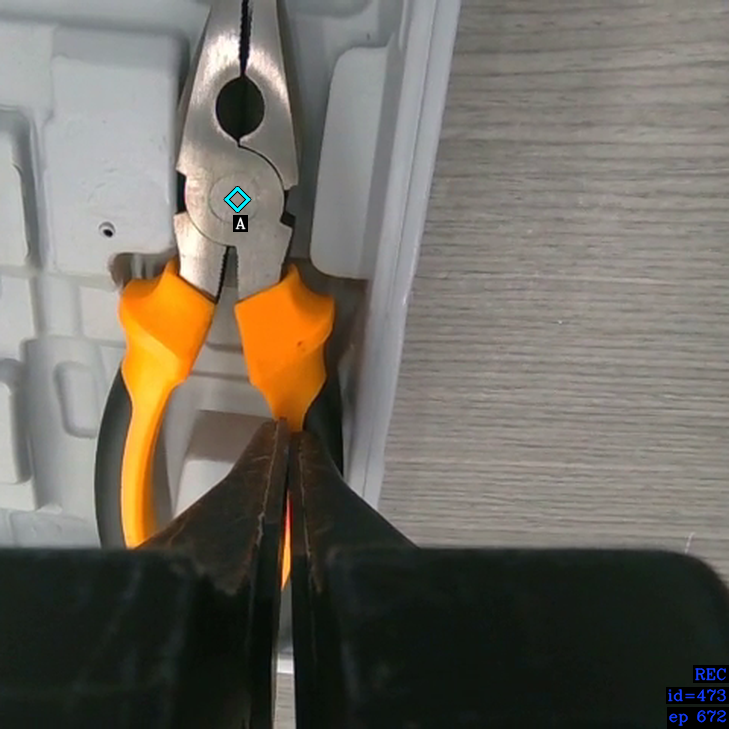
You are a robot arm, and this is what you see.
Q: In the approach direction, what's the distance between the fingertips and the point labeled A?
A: approx. 2.8 centimetres
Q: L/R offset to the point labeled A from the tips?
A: left by 1.0 centimetres
